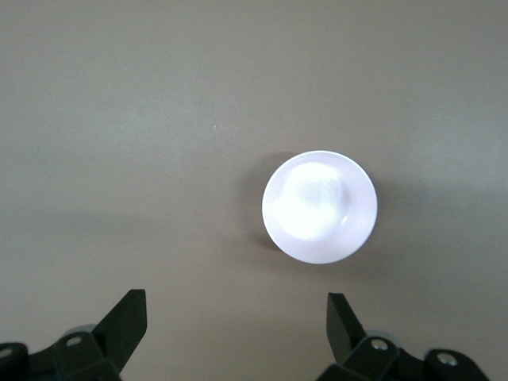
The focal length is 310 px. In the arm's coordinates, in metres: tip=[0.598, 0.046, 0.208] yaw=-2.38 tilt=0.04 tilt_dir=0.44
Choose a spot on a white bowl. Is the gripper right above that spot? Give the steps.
White bowl: at (320, 202)
Going straight down, the gripper lands at: (255, 233)
Gap right in the image ~ 0.076 m
Gap up in the image ~ 0.037 m
Image right, in the arm's axes = (cos(yaw), sin(yaw)) = (cos(-2.38), sin(-2.38)) = (-0.724, -0.690)
Image up, in the arm's axes = (-sin(yaw), cos(yaw)) = (0.690, -0.724)
Move = gap right * image right + gap up * image up = 0.076 * (-0.724, -0.690) + 0.037 * (0.690, -0.724) = (-0.029, -0.079) m
Target = tip + move = (0.598, 0.046) + (-0.029, -0.079) = (0.569, -0.033) m
Length of the move = sqrt((-0.029)**2 + (-0.079)**2) = 0.084 m
Lined up (within 0.02 m)? 0.084 >= 0.02, so no
